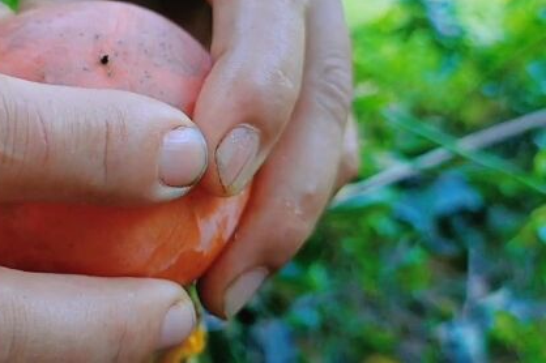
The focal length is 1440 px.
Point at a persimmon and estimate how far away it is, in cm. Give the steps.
Location: (96, 226)
Edges: (90, 1), (106, 276)
Size in the image = √((106 − 90)² + (276 − 1)²) = 275 px
True size ≈ 5.2 cm
Depth = focal length × true size ÷ size in the image = 1440 × 5.2 ÷ 275 = 27.2 cm
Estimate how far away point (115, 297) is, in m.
0.256
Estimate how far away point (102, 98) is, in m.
0.250
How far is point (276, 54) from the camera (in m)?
0.284
